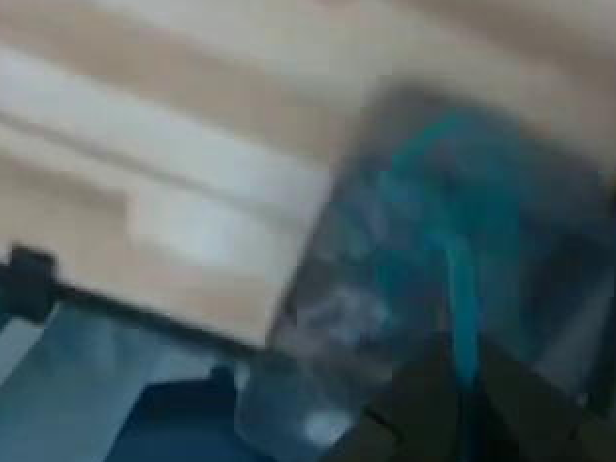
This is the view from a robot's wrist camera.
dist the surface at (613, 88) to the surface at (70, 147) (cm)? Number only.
27.3
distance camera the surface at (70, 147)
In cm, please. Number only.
35.4
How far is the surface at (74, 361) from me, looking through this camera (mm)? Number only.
824
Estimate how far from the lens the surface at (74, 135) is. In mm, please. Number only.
350
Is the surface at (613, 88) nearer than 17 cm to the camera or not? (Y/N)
N
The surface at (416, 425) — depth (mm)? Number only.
70
